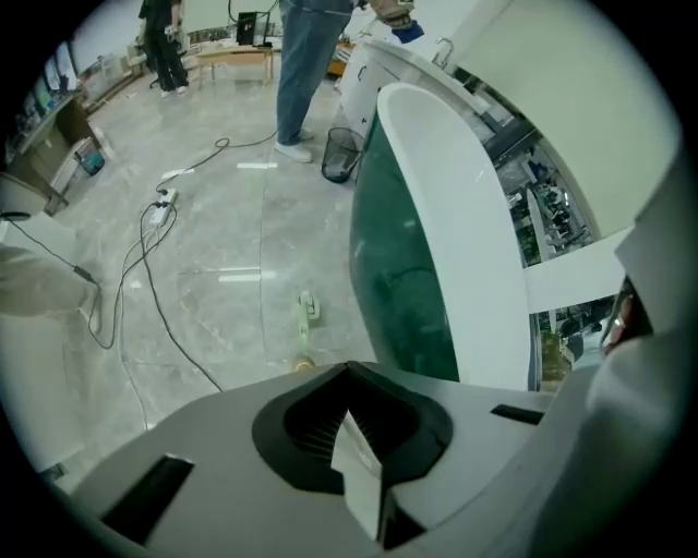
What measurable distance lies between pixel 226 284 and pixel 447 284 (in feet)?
2.724

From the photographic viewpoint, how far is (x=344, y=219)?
899 millimetres

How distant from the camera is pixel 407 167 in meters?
0.281

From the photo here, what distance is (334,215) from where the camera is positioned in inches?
34.90

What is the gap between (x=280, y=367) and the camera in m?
0.659

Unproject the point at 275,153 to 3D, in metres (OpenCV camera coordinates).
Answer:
(-0.479, -0.821, 0.856)

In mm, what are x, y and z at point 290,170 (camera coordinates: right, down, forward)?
(-357, -666, 862)

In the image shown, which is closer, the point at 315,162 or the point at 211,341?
the point at 211,341

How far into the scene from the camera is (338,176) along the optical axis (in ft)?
3.001

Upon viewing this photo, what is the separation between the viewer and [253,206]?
750mm

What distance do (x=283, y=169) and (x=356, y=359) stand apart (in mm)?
1154

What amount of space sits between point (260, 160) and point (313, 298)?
916 mm

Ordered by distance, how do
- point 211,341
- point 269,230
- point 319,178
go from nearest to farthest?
point 211,341 < point 269,230 < point 319,178

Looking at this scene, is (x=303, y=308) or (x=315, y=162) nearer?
(x=303, y=308)

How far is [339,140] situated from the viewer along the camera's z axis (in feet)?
2.399

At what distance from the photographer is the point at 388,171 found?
0.311 m

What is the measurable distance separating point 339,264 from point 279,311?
37.1 centimetres
